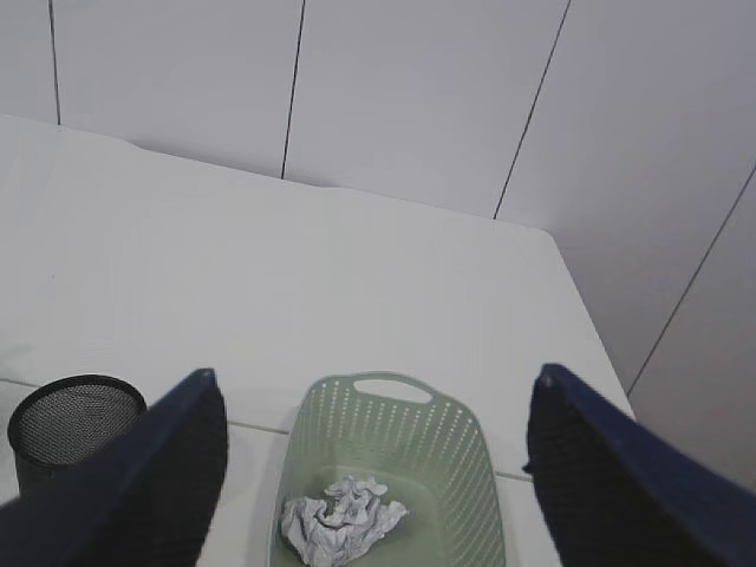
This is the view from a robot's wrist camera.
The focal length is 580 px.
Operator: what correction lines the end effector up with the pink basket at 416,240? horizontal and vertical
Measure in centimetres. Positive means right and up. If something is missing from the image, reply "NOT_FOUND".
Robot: NOT_FOUND
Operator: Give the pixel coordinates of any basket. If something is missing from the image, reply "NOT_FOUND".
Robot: 390,425
